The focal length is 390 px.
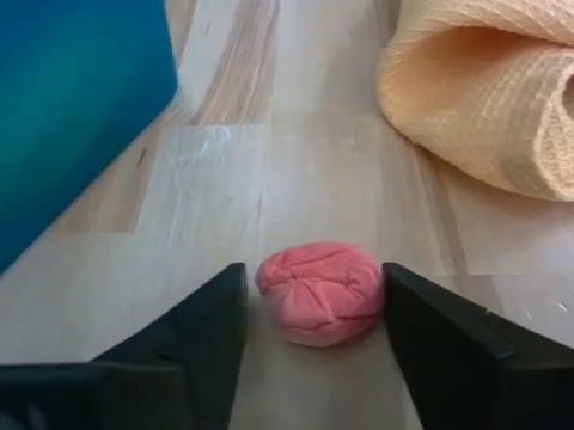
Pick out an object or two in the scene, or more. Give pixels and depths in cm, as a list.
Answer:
- wooden table (300, 179): 13.5 cm

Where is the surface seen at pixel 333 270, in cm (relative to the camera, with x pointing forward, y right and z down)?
(9.5, 1.1, 1.3)

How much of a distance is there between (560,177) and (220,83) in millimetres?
130

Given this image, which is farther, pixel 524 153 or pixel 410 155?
pixel 410 155

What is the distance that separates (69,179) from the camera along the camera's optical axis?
130 millimetres

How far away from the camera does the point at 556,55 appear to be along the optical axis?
0.117 metres

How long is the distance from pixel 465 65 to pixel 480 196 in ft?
0.148

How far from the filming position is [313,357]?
10.3 centimetres

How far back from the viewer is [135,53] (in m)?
0.132

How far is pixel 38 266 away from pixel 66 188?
0.027 m

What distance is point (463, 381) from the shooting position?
0.221 ft

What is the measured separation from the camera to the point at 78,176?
0.437 ft

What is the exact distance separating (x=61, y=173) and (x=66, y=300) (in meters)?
0.041

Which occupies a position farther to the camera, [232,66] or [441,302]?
[232,66]

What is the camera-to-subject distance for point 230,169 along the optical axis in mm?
141

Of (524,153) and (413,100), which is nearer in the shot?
(524,153)

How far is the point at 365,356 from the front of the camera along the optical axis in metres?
0.102

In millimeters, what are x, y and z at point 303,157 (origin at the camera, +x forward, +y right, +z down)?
(141, 6, -21)
